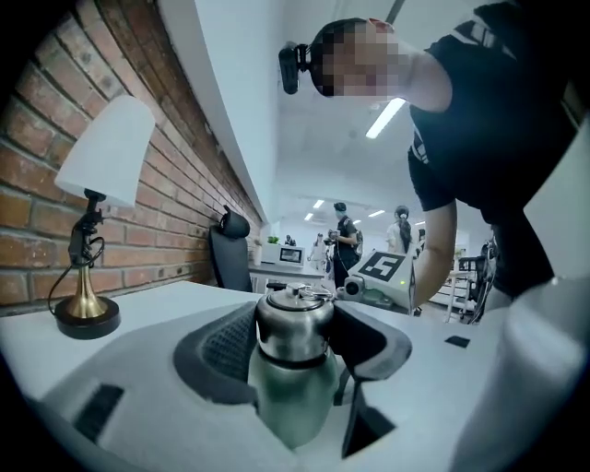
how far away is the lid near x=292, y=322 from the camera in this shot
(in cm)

8.6 centimeters.

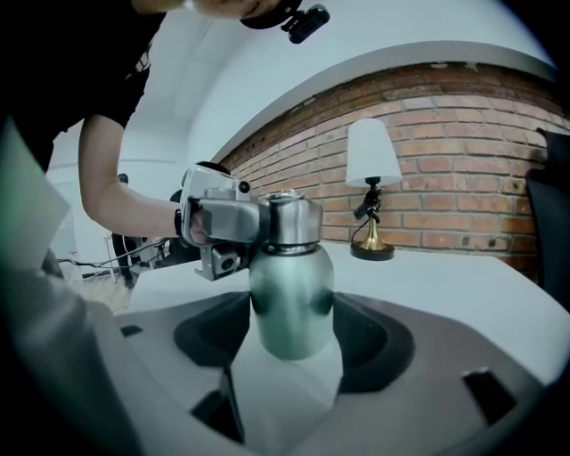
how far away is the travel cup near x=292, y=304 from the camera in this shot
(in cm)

7.3 centimeters.

